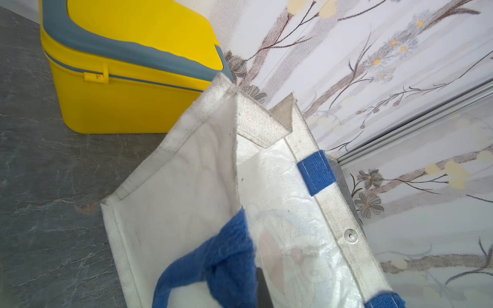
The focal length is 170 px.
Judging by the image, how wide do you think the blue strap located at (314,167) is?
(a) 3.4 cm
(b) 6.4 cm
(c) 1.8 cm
(a) 3.4 cm
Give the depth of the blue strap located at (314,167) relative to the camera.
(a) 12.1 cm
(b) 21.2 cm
(b) 21.2 cm
